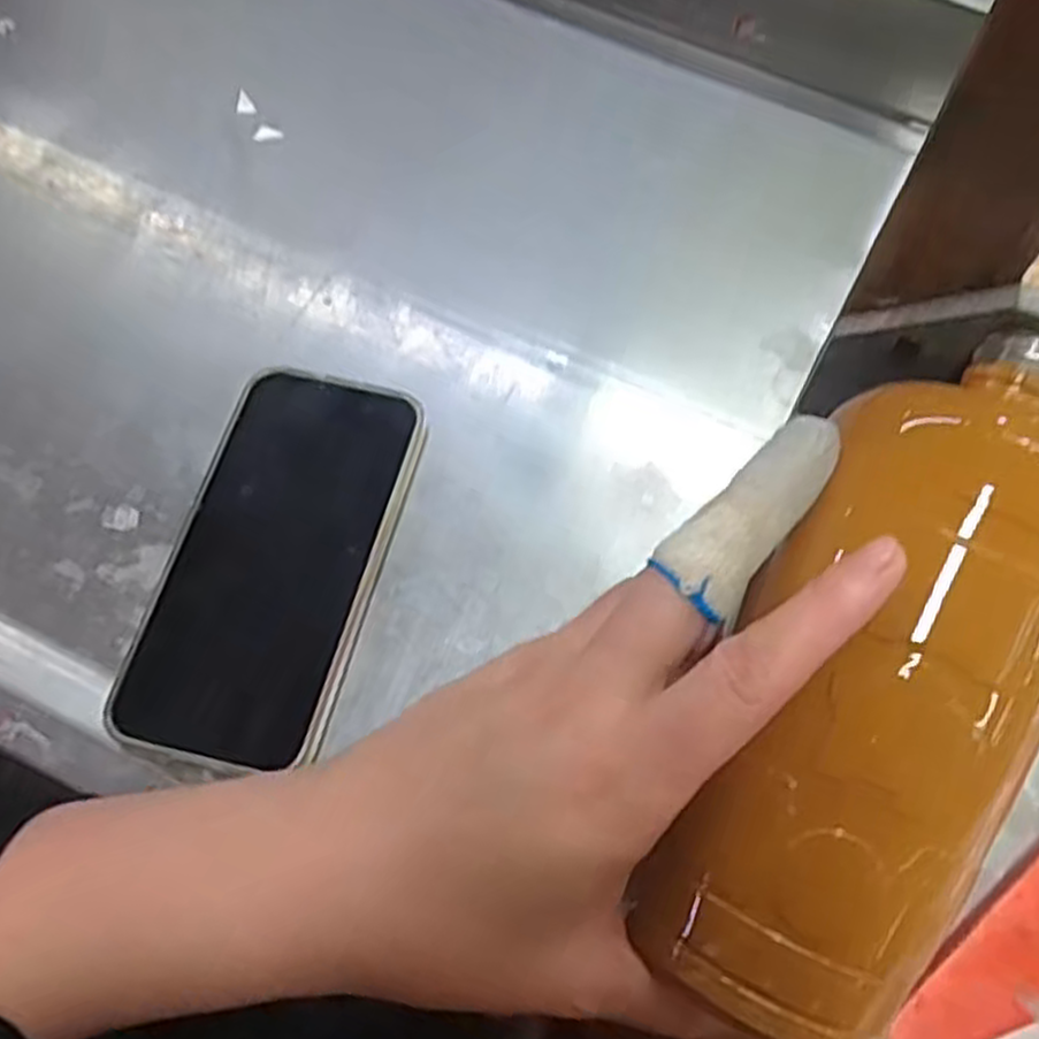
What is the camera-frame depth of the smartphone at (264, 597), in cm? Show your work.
Edges: (332, 378), (199, 764)
Real size across the line of sight ≈ 15.6 cm
Size in the image = √((332 − 199)² + (764 − 378)²) = 408 px
Focal length ≈ 880 px
Distance from the camera = focal length × real size ÷ size in the image = 880 × 15.6 ÷ 408 = 33.6 cm
